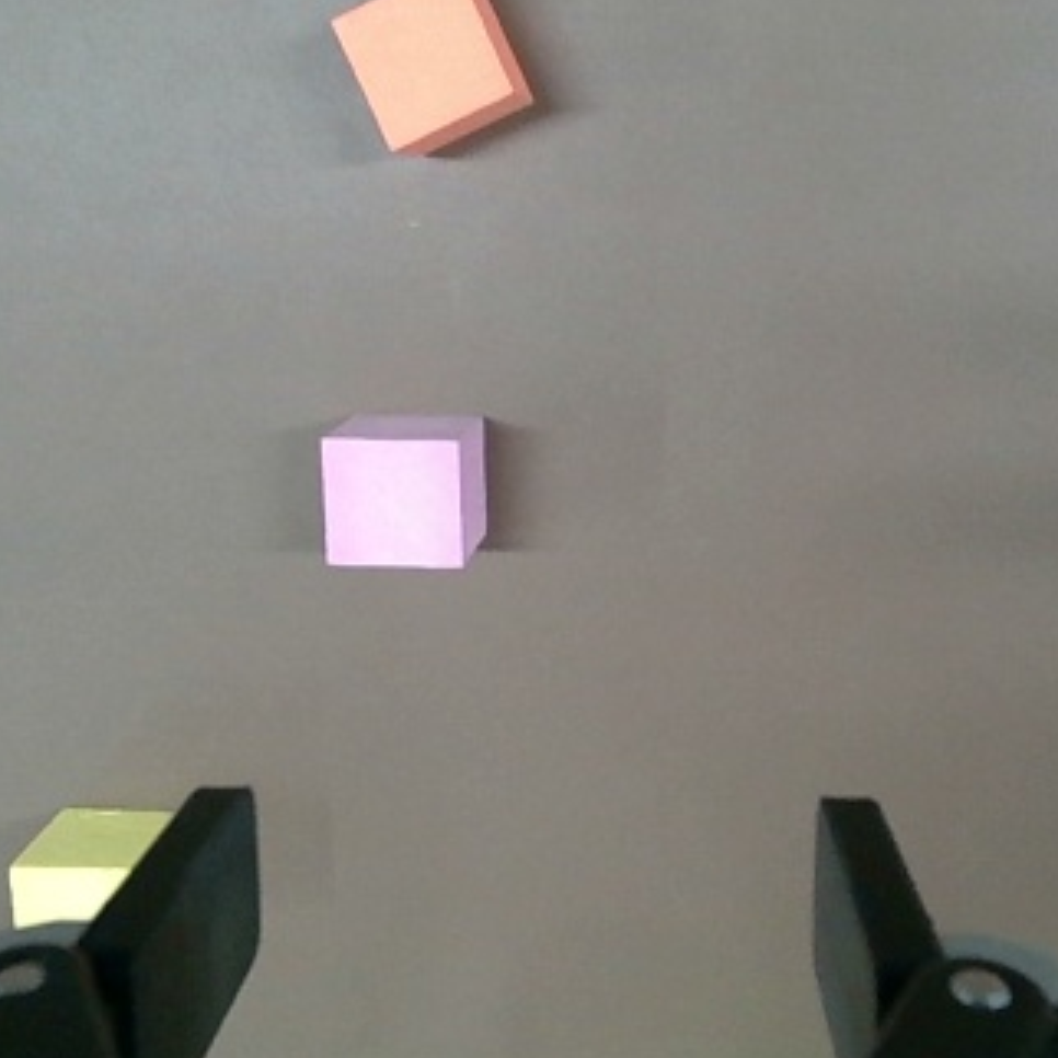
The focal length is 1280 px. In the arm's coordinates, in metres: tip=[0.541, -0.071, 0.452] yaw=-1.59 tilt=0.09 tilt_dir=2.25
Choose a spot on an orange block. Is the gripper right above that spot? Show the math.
Orange block: at (425, 47)
Spot straight below the gripper: (658, 400)
Error right in the picture ≈ -0.092 m
Error up in the picture ≈ 0.160 m
Picture right, in the arm's axes = (cos(yaw), sin(yaw)) = (cos(-1.59), sin(-1.59)) = (-0.019, -1.000)
Picture up, in the arm's axes = (-sin(yaw), cos(yaw)) = (1.000, -0.019)
Move = error right · picture right + error up · picture up = -0.092 · (-0.019, -1.000) + 0.160 · (1.000, -0.019) = (0.162, 0.089) m
Goal = tip + move = (0.541, -0.071) + (0.162, 0.089) = (0.703, 0.018) m
Length of the move = √(0.162² + 0.089²) = 0.185 m
Lined up (within 0.02 m)? 0.185 ≥ 0.02, so no
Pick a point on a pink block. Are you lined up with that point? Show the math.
Pink block: at (402, 478)
Spot straight below the gripper: (658, 400)
Error right in the picture ≈ -0.113 m
Error up in the picture ≈ -0.026 m
Picture right, in the arm's axes = (cos(yaw), sin(yaw)) = (cos(-1.59), sin(-1.59)) = (-0.019, -1.000)
Picture up, in the arm's axes = (-sin(yaw), cos(yaw)) = (1.000, -0.019)
Move = error right · picture right + error up · picture up = -0.113 · (-0.019, -1.000) + (-0.026) · (1.000, -0.019) = (-0.024, 0.113) m
Goal = tip + move = (0.541, -0.071) + (-0.024, 0.113) = (0.517, 0.042) m
Length of the move = √((-0.024)² + 0.113²) = 0.116 m
Lined up (within 0.02 m)? 0.116 ≥ 0.02, so no
